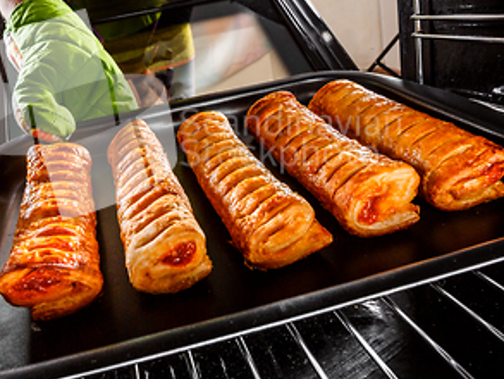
the green rubber glove distance from viewpoint ... 87.1 centimeters
true distance the surface at 475,169 to the green rubber glove at 61,69 ... 59.3 centimeters
the surface at 55,198 distance to camera ... 66.8 centimeters
